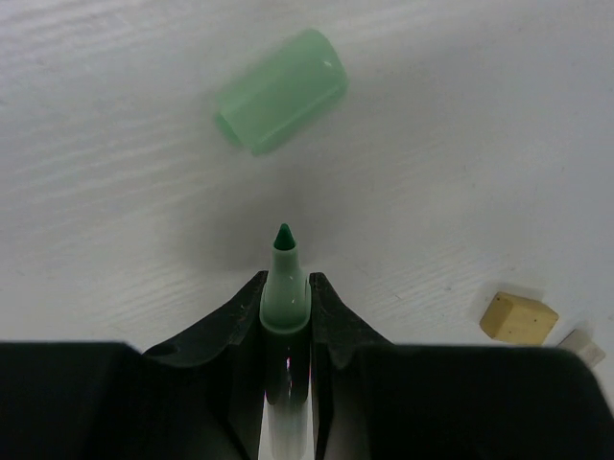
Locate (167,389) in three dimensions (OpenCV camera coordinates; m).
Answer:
(-0.016, 0.019, 0.045)

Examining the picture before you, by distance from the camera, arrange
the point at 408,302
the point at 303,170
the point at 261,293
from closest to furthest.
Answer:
the point at 261,293 → the point at 303,170 → the point at 408,302

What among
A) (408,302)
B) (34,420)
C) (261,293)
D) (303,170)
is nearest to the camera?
(34,420)

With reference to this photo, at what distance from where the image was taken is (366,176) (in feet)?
0.48

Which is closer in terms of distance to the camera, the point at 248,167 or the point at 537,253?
the point at 248,167

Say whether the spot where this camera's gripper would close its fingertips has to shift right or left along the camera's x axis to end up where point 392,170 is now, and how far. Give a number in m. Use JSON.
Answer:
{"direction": "right", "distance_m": 0.041}

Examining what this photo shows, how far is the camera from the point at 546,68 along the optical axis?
0.15 m

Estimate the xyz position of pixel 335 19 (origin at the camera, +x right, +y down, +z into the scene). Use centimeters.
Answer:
(1.1, -7.1, 12.3)

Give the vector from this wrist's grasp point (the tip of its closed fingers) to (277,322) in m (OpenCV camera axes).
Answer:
(-0.002, 0.008, -0.040)

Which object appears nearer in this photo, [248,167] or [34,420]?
[34,420]

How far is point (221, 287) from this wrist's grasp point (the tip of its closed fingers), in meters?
0.03

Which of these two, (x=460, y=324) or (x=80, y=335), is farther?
(x=460, y=324)

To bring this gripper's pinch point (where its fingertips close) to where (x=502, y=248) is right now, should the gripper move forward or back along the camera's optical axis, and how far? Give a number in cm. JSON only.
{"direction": "forward", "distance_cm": 2.8}

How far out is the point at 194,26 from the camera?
0.12 meters

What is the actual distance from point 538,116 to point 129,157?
0.16 metres

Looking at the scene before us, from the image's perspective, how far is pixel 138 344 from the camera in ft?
0.51

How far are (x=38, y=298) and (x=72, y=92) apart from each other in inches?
3.04

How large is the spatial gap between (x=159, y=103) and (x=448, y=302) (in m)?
0.15

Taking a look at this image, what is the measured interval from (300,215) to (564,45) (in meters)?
0.12

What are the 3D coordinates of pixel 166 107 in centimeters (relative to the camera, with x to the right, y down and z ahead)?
(-4.5, -4.2, 12.2)

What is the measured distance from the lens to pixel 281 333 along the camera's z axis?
107 millimetres

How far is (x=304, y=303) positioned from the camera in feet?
0.38

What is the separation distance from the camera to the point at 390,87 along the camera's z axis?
0.14 metres

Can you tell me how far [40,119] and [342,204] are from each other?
10.7 cm

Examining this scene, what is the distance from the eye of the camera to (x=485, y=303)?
0.19 metres

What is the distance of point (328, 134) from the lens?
13.8cm

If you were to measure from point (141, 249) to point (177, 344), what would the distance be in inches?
2.94
